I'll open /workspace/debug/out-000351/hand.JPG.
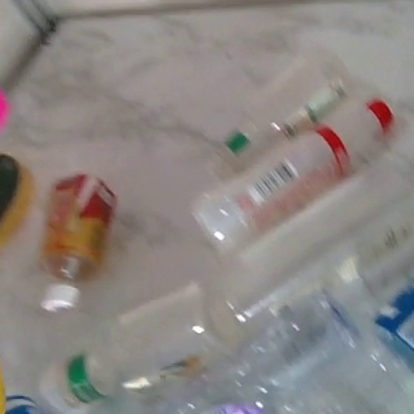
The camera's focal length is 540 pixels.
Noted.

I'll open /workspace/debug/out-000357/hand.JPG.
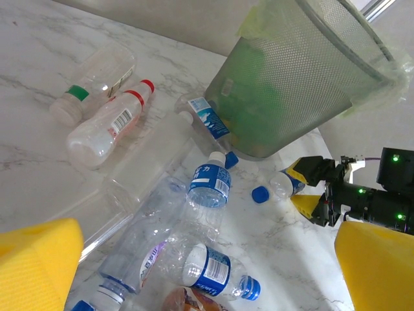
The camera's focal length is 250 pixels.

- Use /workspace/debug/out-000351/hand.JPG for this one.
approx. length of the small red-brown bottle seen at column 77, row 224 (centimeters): 13.3
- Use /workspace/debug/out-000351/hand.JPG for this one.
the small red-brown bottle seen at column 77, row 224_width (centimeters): 5.5
